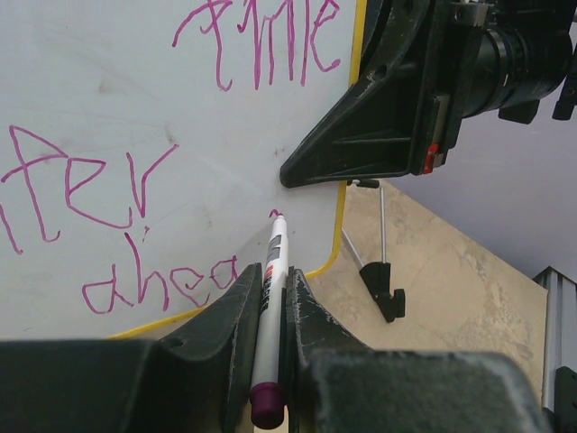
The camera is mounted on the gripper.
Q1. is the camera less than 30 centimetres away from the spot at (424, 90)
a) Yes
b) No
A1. a

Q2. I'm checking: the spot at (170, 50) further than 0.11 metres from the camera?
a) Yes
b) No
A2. a

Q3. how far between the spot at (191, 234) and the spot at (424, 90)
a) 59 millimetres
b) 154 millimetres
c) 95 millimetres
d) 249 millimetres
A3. b

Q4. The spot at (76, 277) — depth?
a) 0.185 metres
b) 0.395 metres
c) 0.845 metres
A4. a

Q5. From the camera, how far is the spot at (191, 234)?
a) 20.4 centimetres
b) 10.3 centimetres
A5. a

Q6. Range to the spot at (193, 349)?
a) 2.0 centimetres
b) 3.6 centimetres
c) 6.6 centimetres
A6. c

